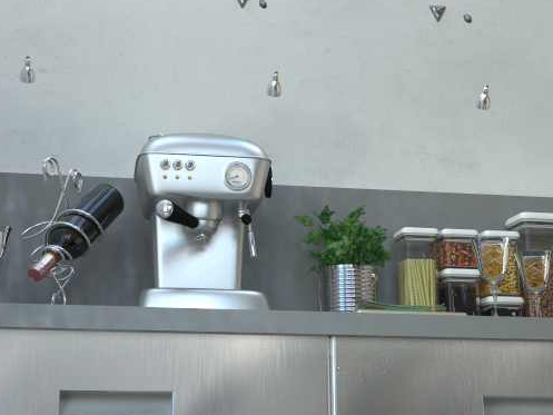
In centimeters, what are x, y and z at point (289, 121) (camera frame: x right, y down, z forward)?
(4, -25, 284)

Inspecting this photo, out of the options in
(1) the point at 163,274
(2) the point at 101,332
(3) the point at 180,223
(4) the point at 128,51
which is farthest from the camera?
(4) the point at 128,51

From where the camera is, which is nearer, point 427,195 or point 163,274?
point 163,274

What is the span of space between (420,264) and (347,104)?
54 centimetres

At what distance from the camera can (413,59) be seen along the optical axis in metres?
2.96

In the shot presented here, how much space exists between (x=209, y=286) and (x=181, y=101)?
2.01 ft

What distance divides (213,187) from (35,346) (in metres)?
0.59

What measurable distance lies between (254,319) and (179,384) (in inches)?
8.4

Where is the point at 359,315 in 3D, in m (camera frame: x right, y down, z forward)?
(0.18, 0.24, 2.16)

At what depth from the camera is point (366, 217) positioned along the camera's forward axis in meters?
2.80

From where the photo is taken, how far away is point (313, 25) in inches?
115

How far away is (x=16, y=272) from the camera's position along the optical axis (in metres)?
2.59

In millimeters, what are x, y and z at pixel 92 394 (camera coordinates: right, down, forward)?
(-404, 405, 2093)

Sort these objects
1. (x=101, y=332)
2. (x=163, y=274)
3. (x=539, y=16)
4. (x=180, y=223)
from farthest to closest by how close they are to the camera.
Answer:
(x=539, y=16)
(x=163, y=274)
(x=180, y=223)
(x=101, y=332)

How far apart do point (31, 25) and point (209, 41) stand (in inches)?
20.2

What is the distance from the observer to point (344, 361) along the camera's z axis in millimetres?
2157

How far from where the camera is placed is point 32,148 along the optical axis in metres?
2.69

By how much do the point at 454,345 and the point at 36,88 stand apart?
1355 mm

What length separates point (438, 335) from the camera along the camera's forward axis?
2.18 m

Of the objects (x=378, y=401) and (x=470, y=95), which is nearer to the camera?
(x=378, y=401)

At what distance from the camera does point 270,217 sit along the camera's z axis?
275 centimetres

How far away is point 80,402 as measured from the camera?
2.07 metres

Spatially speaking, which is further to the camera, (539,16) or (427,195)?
(539,16)
